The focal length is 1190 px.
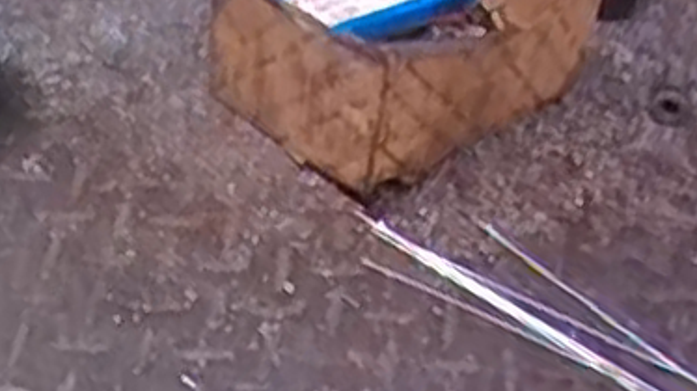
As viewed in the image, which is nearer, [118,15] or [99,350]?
[99,350]

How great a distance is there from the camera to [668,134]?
75.4 centimetres

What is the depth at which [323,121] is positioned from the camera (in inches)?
25.67

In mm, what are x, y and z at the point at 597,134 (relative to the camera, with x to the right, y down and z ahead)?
(155, -38, 744)

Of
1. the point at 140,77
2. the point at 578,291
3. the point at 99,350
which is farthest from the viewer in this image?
the point at 140,77

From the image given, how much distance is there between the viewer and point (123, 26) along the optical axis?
0.778 meters

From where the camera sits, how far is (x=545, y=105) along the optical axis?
2.454ft

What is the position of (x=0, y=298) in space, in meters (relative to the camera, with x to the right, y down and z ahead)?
(-0.175, 0.052, 0.603)

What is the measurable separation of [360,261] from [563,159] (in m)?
0.157

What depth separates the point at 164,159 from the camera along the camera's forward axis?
0.686m

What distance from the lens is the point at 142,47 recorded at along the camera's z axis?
76.3 centimetres

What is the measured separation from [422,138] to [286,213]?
8.7 cm

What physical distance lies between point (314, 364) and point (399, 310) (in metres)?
0.057

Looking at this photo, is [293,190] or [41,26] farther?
[41,26]

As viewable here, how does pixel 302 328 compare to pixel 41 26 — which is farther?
pixel 41 26

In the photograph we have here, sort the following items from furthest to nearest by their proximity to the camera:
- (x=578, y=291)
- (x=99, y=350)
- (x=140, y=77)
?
(x=140, y=77) > (x=578, y=291) > (x=99, y=350)

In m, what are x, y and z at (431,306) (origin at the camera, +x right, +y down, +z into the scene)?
(0.043, 0.057, 0.623)

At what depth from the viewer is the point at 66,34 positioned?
0.767 m

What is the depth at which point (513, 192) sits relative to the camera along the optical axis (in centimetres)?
69.3

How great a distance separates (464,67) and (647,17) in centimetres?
27.9

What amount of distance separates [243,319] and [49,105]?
0.675 ft

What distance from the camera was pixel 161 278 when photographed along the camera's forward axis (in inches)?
24.58

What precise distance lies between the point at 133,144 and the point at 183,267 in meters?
0.101
